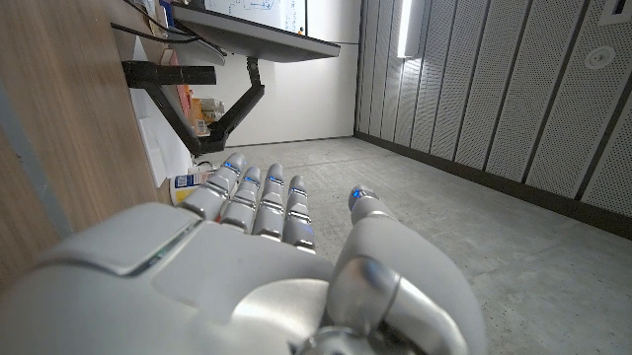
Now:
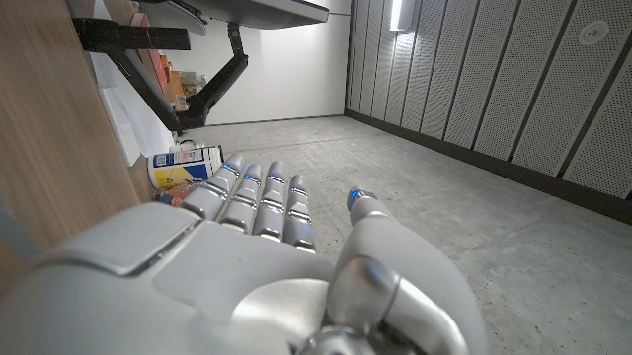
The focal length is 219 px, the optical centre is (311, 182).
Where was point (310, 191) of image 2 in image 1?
[321, 211]
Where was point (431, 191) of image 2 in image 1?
[443, 213]
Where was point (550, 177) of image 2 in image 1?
[568, 200]
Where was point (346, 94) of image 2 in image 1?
[355, 117]
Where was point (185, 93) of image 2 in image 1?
[204, 118]
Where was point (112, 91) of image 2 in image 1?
[147, 121]
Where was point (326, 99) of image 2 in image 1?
[336, 121]
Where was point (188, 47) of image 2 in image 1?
[214, 82]
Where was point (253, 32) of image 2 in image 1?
[269, 64]
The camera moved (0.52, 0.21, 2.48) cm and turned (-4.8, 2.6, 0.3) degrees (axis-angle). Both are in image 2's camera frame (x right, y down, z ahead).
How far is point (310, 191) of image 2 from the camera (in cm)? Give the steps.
In image 1: (321, 211)
Lens distortion: small
Without the rotation = (321, 211) rotated by (4.8, -2.6, -0.3) degrees = (311, 192)
Parallax in x = 311 - 310 = 1 px, too small to triangulate
Depth ≈ 101.8 cm
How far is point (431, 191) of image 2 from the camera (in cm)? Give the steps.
In image 1: (443, 213)
Lens distortion: small
Without the rotation = (443, 213) rotated by (4.8, -2.6, -0.3) degrees = (429, 193)
Parallax in x = 429 - 431 = -2 px, too small to triangulate
Depth ≈ 102.7 cm
